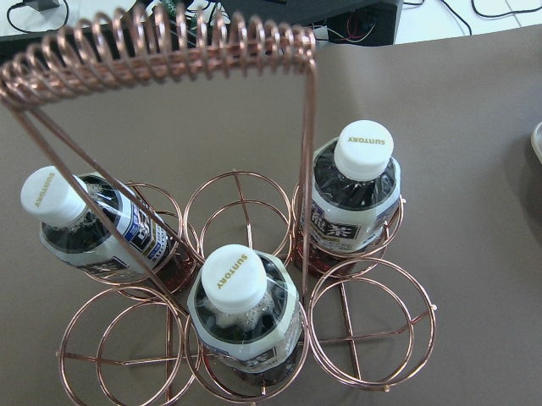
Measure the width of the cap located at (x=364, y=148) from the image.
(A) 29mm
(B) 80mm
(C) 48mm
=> (A)
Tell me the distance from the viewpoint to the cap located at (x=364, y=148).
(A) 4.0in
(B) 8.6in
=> (B)
